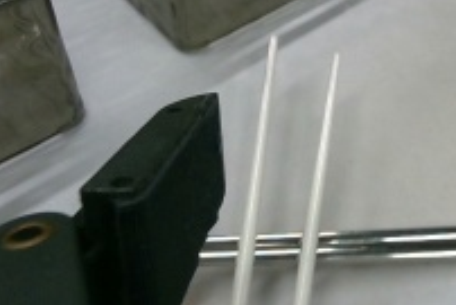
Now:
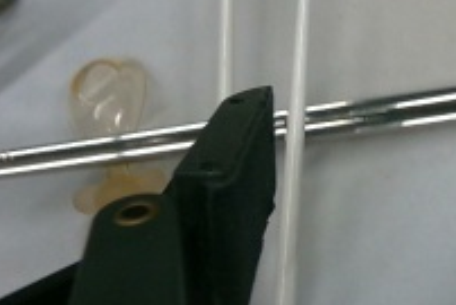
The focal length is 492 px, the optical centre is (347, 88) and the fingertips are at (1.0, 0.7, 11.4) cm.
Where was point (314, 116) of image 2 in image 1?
[325, 241]
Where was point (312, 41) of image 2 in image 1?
[327, 178]
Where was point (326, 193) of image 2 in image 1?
out of view
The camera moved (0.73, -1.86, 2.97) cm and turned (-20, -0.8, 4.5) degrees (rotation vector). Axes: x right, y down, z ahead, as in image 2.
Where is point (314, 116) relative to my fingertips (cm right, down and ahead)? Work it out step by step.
In image 1: (325, 241)
Lens distortion: small
Without the rotation = (325, 241) rotated by (20, 0.8, -4.5) degrees = (338, 66)
Disparity in y = 66 − 116 = -50 px
Pixels from centre = 66 − 88 = -22 px
Depth = (focal length × move down − pixels from centre × move ahead) / disparity = (492 × (-1.86) − (-22) × 2.97) / (-50) = (-915.12 − (-65.34)) / (-50) = -849.78 / (-50) = 17.0 cm
Right of the camera = (x − centre x) × depth / focal length = (314 − 347) × 17.0 / 492 = -1.1 cm
Down from the camera = (y − centre y) × depth / focal length = (116 − 88) × 17.0 / 492 = 1.0 cm
From the fingertips = (right, down, depth) − fingertips = (-1.1, 1.0, 17.0) − (1.0, 0.7, 11.4) = (-2.1, 0.3, 5.6) cm
Between the fingers? no
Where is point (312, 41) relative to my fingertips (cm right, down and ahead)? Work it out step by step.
In image 1: (327, 178)
Lens distortion: small
Without the rotation = (327, 178) rotated by (20, 0.8, -4.5) degrees = (334, 6)
Disparity in y = 6 − 41 = -35 px
Pixels from centre = 6 − 88 = -82 px
Depth = (focal length × move down − pixels from centre × move ahead) / disparity = (492 × (-1.86) − (-82) × 2.97) / (-35) = (-915.12 − (-243.54)) / (-35) = -671.58 / (-35) = 19.2 cm
Right of the camera = (x − centre x) × depth / focal length = (312 − 347) × 19.2 / 492 = -1.4 cm
Down from the camera = (y − centre y) × depth / focal length = (41 − 88) × 19.2 / 492 = -1.8 cm
From the fingertips = (right, down, depth) − fingertips = (-1.4, -1.8, 19.2) − (1.0, 0.7, 11.4) = (-2.4, -2.5, 7.8) cm
Between the fingers? no
